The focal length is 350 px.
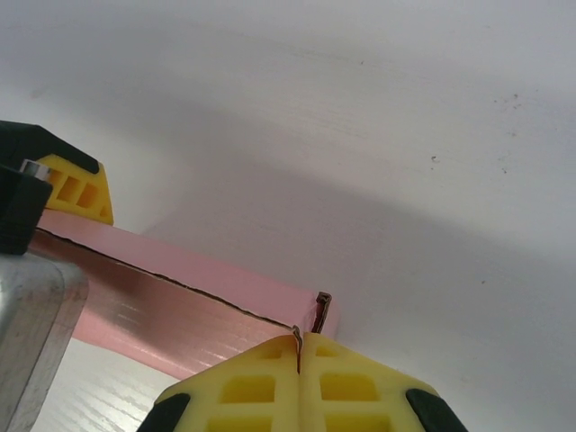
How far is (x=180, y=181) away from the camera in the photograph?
25.1 centimetres

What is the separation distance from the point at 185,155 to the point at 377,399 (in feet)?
0.751

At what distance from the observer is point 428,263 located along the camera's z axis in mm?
207

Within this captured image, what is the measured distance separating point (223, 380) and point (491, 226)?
0.638 ft

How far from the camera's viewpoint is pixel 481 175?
0.721 ft

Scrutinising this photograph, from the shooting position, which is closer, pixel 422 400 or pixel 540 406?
pixel 422 400

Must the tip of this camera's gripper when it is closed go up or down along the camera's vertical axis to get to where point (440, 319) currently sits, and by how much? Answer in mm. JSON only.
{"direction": "down", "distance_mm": 23}

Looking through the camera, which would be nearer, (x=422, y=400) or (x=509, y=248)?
(x=422, y=400)

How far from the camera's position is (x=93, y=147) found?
27.4 cm

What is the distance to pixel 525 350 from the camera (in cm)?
18.5

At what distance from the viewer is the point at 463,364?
18.7 cm

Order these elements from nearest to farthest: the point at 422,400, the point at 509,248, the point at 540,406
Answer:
the point at 422,400
the point at 540,406
the point at 509,248

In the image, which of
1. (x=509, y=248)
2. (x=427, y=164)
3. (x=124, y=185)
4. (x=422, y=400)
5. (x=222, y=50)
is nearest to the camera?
(x=422, y=400)

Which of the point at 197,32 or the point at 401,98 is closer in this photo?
the point at 401,98

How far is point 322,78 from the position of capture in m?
0.262

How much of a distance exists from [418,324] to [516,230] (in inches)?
3.18

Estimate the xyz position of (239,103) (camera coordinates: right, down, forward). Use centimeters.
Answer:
(-3.8, -8.6, 26.6)

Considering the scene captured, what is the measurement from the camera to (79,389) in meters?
0.213

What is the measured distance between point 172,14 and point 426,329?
1.061 ft

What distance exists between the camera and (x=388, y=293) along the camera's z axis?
0.205 metres

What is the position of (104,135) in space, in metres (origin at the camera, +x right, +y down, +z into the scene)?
(-0.146, -0.064, 0.276)

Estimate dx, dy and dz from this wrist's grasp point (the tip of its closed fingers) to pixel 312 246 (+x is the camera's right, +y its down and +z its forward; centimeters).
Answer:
(1.3, -1.7, 12.8)

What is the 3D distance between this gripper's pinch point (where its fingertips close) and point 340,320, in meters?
0.117

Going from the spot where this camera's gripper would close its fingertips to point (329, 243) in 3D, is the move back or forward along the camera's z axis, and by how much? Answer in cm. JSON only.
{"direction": "forward", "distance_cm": 12.6}

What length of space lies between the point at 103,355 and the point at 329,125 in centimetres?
21.1

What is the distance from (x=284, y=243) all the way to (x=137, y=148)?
13.9 centimetres

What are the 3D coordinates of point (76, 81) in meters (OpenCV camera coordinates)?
(-0.184, -0.116, 0.301)
